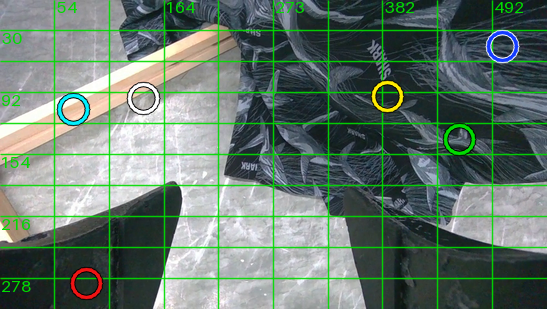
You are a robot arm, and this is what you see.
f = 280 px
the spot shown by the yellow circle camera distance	6.2 inches
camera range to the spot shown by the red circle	2.9 inches
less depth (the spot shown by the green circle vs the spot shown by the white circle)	the spot shown by the green circle
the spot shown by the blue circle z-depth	4.4 inches
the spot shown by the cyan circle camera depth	10.1 inches
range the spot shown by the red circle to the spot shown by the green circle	7.8 inches
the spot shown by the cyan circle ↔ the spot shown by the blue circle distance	12.4 inches
